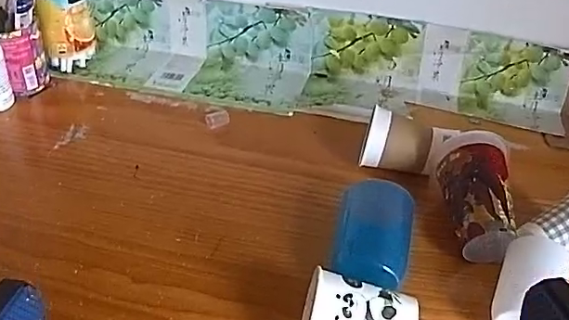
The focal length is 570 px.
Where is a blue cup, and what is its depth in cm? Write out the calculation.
Location: (374, 234)
Opposite edges: (334, 224), (410, 241)
Size in pixels = √((410 - 334)² + (241 - 224)²) = 78 px
True size ≈ 7.1 cm
Distance = focal length · true size / size in pixels = 570 · 7.1 / 78 = 51.9 cm
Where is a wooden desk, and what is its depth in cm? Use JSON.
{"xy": [128, 243], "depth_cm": 54.0}
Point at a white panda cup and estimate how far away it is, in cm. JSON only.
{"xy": [357, 319], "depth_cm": 41.0}
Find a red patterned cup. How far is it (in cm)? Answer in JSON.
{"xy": [476, 187], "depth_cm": 52.4}
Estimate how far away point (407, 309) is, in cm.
42.2
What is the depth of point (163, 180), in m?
0.617
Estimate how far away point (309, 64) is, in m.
0.802
